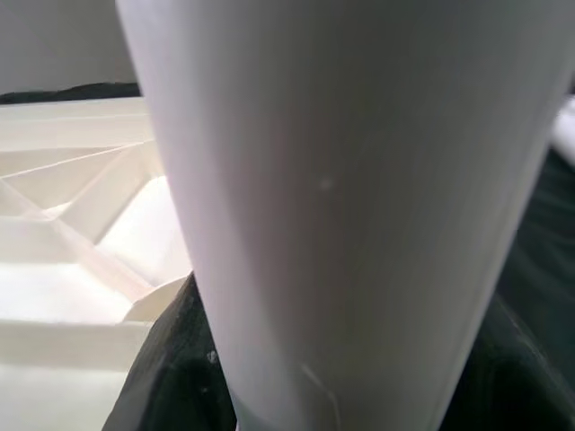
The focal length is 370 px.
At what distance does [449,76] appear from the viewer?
4.2cm

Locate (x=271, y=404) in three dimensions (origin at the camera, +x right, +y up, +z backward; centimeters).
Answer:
(-0.3, -3.3, -6.0)

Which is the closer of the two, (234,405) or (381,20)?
(381,20)

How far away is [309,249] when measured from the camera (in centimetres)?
5.0

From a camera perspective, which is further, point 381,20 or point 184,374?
point 184,374

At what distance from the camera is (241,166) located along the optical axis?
0.155ft

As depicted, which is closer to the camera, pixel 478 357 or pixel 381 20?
pixel 381 20

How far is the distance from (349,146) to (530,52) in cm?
2.7

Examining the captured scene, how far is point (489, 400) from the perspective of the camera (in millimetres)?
60

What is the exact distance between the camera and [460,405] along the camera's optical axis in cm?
6.2

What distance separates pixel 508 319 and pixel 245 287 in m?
0.047

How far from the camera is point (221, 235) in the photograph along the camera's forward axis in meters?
0.055

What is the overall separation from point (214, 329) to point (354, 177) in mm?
36

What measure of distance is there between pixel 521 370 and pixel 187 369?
54 millimetres

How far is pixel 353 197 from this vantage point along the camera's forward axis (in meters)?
0.046

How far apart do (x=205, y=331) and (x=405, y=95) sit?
0.161ft

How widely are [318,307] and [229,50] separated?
3.7 centimetres

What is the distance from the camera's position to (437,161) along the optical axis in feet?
0.149

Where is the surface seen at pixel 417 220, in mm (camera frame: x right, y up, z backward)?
(17, -2, -49)

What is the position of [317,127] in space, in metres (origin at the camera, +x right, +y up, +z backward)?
(0.004, 0.010, -0.043)

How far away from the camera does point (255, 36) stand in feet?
0.130
